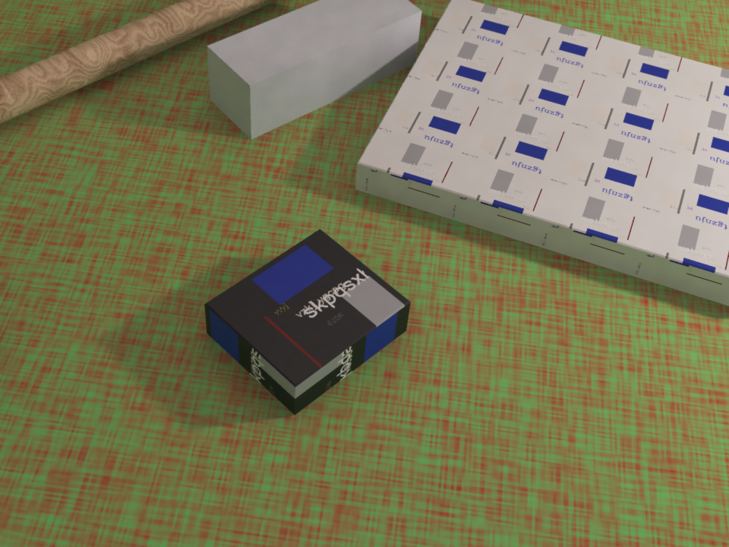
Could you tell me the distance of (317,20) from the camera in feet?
2.238

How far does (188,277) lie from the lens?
59.0cm

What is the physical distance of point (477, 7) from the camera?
2.414 feet

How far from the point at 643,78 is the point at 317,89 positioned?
21.3cm

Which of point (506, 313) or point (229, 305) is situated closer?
point (229, 305)

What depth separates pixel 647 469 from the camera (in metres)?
0.527

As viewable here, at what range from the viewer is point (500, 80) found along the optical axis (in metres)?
0.685

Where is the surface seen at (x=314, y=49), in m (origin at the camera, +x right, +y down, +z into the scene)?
(-0.031, -0.139, 0.662)

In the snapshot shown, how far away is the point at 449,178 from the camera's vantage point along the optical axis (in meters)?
0.622

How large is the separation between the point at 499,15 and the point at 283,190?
21.1 cm

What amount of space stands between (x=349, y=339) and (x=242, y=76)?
0.196m

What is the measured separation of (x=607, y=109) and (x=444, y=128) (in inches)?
4.22

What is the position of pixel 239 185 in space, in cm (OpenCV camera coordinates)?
(-7.5, -5.3, 64.0)

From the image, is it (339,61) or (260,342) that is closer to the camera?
(260,342)

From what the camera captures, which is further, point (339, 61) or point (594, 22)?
point (594, 22)

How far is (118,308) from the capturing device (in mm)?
573

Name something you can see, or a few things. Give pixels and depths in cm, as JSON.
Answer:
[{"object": "box", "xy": [307, 320], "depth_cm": 54.2}]

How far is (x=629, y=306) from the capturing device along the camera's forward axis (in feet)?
1.956
